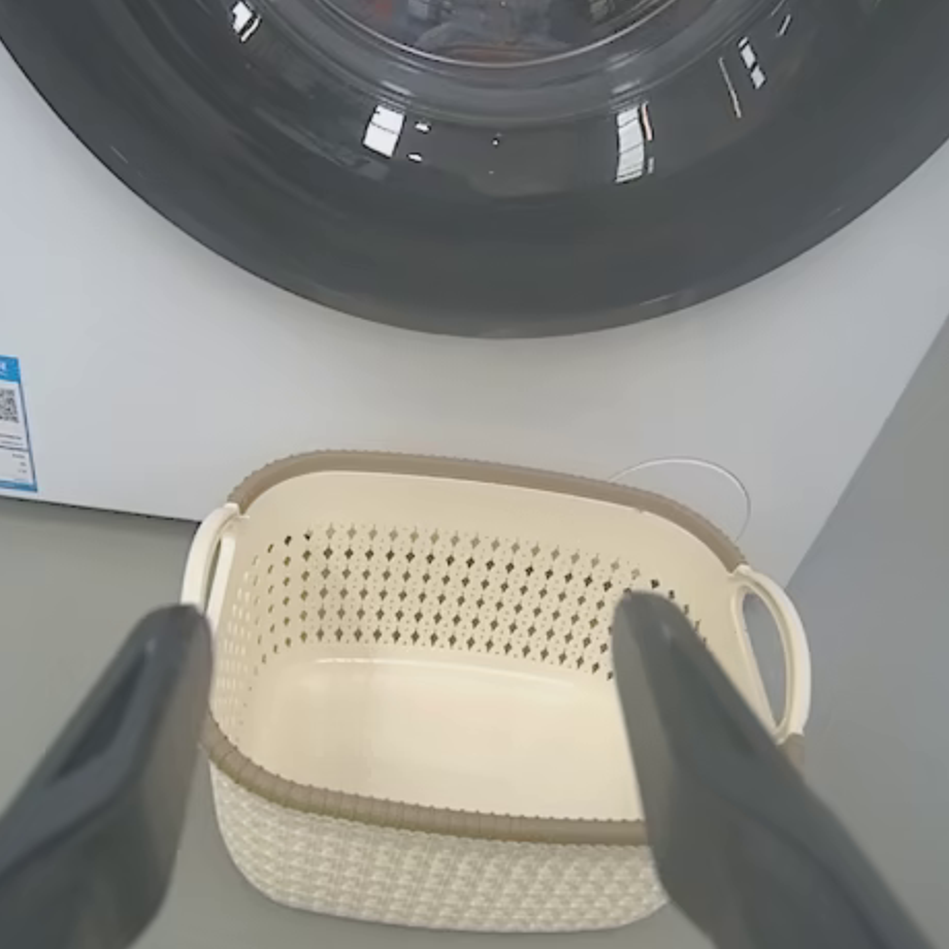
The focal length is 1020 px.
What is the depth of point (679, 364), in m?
0.56
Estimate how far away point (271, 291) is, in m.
0.53
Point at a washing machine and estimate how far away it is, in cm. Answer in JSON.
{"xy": [454, 75], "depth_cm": 48.2}
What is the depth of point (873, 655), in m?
0.68
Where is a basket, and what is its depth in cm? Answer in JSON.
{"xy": [409, 580], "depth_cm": 58.8}
